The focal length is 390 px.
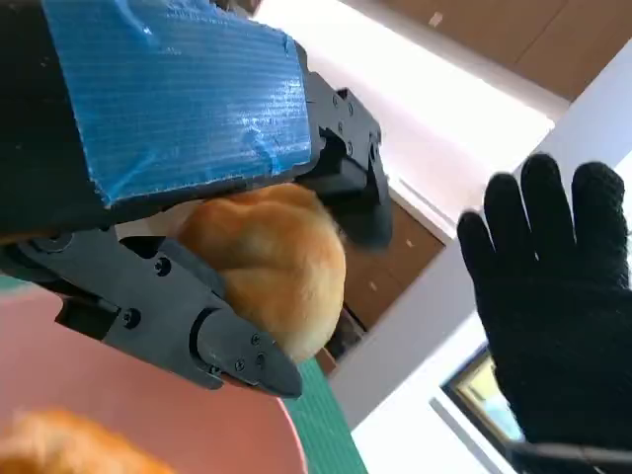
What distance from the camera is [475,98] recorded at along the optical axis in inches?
67.68

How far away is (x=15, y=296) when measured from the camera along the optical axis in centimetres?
20.0

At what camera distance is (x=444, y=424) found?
3.470 feet

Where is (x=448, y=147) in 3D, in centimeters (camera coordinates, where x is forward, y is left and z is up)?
(180.9, -62.8, 43.1)

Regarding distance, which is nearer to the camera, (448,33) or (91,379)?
(91,379)

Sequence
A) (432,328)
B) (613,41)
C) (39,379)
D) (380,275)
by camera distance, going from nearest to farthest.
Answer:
(39,379)
(432,328)
(613,41)
(380,275)

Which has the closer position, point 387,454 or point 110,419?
point 110,419

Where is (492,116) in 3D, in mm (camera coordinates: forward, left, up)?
(1691, -780, 543)

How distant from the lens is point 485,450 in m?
1.00

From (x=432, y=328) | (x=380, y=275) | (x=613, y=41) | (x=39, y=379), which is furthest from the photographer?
(x=380, y=275)

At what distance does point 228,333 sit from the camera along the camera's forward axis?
4.39 inches

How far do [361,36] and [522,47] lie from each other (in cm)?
96.7

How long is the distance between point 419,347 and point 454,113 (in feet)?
4.21

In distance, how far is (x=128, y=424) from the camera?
0.841ft

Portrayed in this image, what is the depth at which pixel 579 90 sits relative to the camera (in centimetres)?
135.8

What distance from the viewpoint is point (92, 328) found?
0.09 meters

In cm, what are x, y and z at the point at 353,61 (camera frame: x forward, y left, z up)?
(220.8, -21.9, 101.8)

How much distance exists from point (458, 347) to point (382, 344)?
185 mm

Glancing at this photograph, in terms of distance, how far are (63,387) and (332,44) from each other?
96.32 inches

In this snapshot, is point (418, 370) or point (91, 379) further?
point (418, 370)

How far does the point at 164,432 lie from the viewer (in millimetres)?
262

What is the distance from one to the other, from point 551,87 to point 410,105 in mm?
678

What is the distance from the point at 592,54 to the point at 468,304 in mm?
1111
